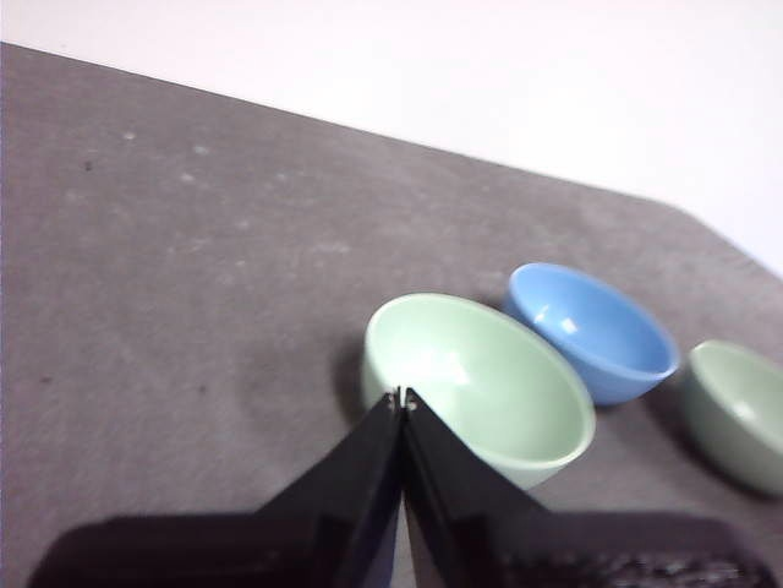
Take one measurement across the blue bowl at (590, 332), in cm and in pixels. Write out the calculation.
Actual size ≈ 13.6 cm
Edges: (529, 263), (651, 389)
Size in the image = sqrt((651 - 529)^2 + (389 - 263)^2) = 175 px
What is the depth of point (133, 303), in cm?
34.2
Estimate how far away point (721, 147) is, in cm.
106.0
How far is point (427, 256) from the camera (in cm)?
55.2
